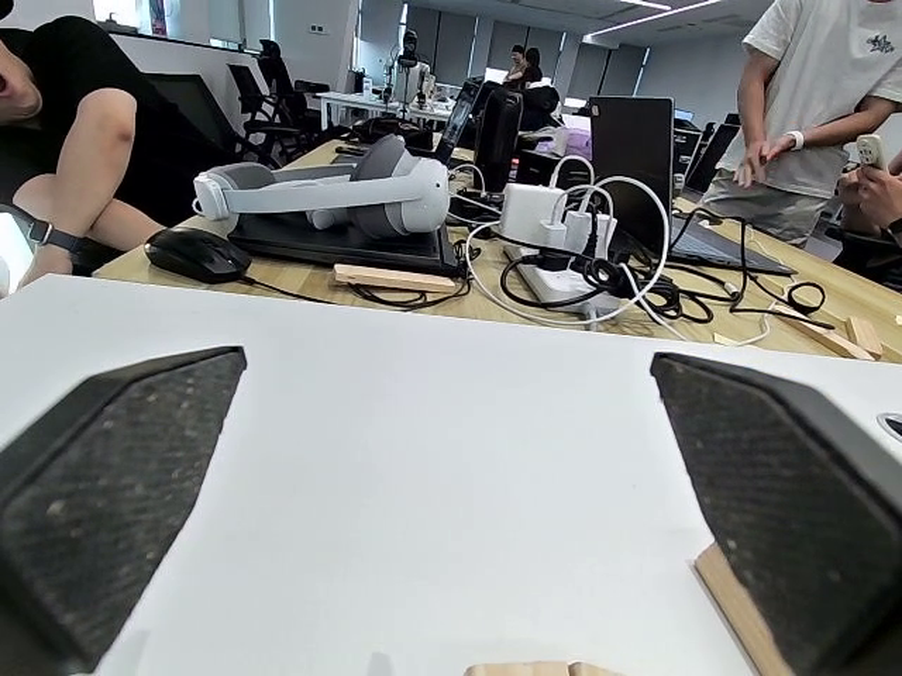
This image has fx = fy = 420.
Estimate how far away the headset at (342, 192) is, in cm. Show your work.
Physical size ≈ 28.9 cm
Edges: (197, 212), (447, 179)
Apparent size = √((447 − 197)² + (212 − 179)²) = 252 px
Distance = focal length × physical size ÷ apparent size = 420 × 28.9 ÷ 252 = 48.2 cm
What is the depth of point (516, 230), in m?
0.55
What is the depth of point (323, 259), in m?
0.48
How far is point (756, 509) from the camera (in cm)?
6.5
